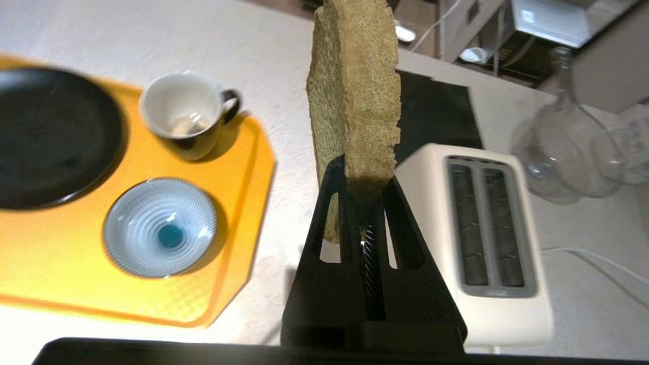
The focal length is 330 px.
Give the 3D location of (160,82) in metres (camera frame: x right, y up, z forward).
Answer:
(-0.189, 0.116, 0.376)

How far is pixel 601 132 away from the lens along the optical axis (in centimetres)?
54.3

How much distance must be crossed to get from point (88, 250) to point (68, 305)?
60 mm

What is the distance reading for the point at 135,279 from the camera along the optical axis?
0.38m

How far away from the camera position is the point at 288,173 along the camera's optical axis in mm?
463

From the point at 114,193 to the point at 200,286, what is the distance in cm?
15.9

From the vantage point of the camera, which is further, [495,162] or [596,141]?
[596,141]

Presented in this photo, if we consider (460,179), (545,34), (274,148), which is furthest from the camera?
(545,34)

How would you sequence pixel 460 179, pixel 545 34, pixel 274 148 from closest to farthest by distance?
1. pixel 460 179
2. pixel 274 148
3. pixel 545 34

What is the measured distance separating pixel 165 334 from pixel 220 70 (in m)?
0.37

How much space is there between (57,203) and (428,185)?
16.54 inches

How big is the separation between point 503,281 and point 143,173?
44.0cm

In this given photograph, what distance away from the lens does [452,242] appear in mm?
322

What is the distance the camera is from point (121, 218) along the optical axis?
14.01 inches

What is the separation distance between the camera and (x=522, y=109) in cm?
60.1

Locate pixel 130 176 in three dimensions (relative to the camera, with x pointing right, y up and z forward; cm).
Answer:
(-24.6, 0.7, 41.3)

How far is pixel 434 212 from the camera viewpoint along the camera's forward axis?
0.34m

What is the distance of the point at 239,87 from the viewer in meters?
0.49

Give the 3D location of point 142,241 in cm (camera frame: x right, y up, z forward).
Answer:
(-20.9, -6.8, 37.3)

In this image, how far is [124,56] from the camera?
47.4cm

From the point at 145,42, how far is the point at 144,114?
20.3cm

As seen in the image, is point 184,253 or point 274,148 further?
point 274,148
